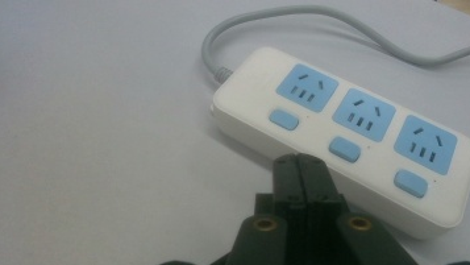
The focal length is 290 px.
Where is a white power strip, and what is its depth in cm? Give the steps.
Location: (288, 108)
Edges: (227, 80), (467, 200)
Apparent span = sqrt((467 - 227)^2 + (200 - 80)^2) = 268 px
Actual span ≈ 16.4 cm
Distance from the camera = focal length * actual span / apparent span = 290 * 16.4 / 268 = 17.7 cm
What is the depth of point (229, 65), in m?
0.243
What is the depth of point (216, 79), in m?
0.216
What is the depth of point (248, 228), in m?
0.072
